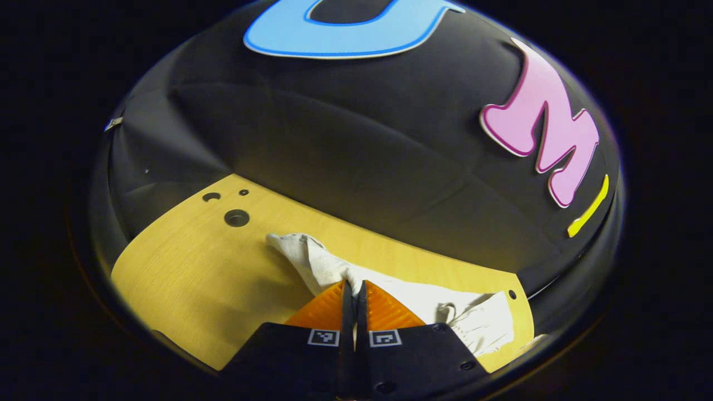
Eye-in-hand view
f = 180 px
Between point x=401, y=250 and the trousers at x=423, y=302, which is nearer the lens?
A: point x=401, y=250
B: the trousers at x=423, y=302

B

Measure the trousers at x=423, y=302 to point x=311, y=177, straight line.
A: 0.54 metres
B: 0.33 metres

B

depth of point x=311, y=177
A: 1.01 metres
B: 0.56 metres
C: 0.17 metres
D: 0.31 metres

D

the depth at point x=426, y=159?
A: 0.36 metres
B: 0.23 metres

B

Distance of point x=264, y=239 from the lens?
A: 0.44 metres
B: 0.29 metres
C: 0.19 metres
D: 0.68 metres

B

Find the distance between point x=373, y=231 and the camera.
A: 0.41 metres
B: 0.70 metres

A

Please determine how far apart point x=264, y=239 and point x=373, y=231 are.
A: 0.24 metres
B: 0.91 metres
C: 0.47 metres

A

Depth reading at point x=469, y=194?
A: 0.06 metres
B: 0.26 metres
C: 0.15 metres
D: 0.09 metres

B

